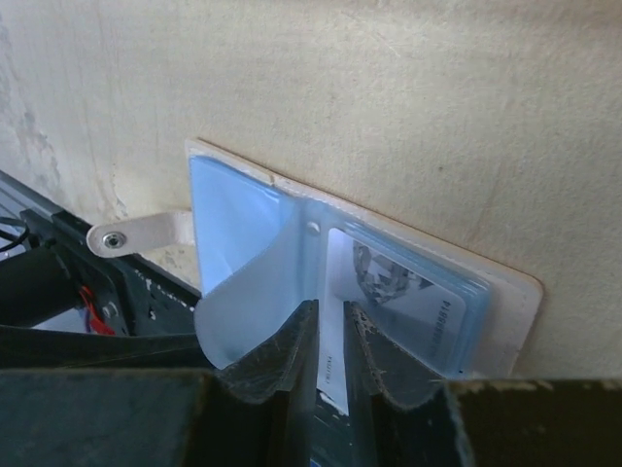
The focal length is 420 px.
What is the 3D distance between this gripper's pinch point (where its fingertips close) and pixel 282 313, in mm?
26

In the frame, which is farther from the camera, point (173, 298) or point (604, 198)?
point (173, 298)

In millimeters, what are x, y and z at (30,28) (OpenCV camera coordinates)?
(-176, -128, 274)

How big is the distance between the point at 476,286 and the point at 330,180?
0.061 metres

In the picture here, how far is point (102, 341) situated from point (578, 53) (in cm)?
14.8

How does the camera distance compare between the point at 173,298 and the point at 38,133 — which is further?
the point at 38,133

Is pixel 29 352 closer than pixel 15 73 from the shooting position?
Yes

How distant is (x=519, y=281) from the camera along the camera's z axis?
11.3cm

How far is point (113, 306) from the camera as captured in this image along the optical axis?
1.147 ft

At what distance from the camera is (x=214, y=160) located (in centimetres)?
18.4

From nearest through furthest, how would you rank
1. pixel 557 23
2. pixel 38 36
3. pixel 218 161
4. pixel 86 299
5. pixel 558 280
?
pixel 557 23, pixel 558 280, pixel 218 161, pixel 38 36, pixel 86 299

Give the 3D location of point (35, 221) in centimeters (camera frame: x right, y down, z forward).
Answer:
(-26.4, -1.2, 41.7)

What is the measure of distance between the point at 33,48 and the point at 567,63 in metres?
0.317

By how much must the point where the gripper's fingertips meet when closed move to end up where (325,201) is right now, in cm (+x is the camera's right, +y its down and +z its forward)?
(-0.1, -4.0, 0.5)

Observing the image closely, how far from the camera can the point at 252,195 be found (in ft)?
0.563

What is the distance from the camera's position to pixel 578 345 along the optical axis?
0.111m

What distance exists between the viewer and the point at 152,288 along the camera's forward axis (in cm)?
30.0

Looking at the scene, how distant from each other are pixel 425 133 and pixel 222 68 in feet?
0.293

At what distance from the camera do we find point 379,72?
4.75 inches

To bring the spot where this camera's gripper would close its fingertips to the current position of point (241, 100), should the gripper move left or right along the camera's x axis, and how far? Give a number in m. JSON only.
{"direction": "left", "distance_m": 0.033}

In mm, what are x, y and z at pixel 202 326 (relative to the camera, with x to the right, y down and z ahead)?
(-35, 31, 141)

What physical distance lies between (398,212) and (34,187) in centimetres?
40.8

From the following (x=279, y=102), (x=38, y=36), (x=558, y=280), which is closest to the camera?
(x=558, y=280)

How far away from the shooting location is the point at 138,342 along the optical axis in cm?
13.8

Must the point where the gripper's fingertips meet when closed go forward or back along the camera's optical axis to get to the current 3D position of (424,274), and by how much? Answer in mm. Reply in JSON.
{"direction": "back", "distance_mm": 20}

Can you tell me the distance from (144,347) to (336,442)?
4.80 inches

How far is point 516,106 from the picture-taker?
0.099m
